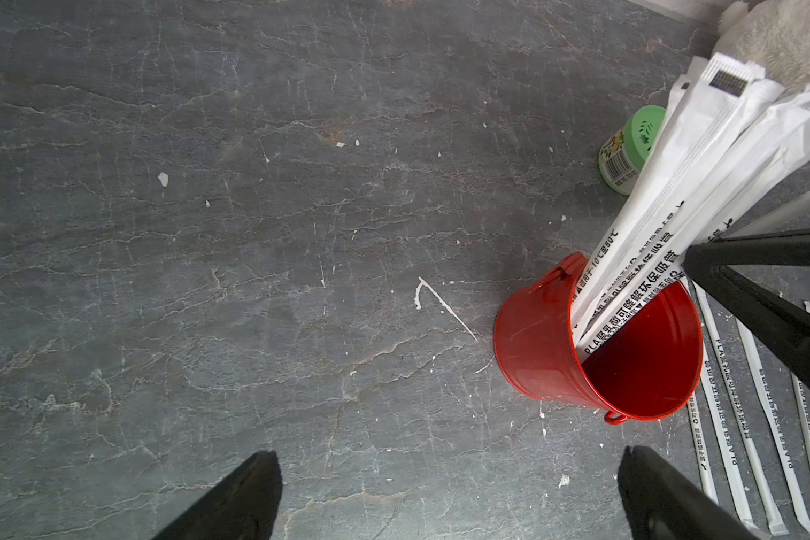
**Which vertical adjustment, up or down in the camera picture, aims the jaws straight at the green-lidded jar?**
up

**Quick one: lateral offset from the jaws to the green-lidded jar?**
16.3 cm to the right

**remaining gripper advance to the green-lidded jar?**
28.6 cm

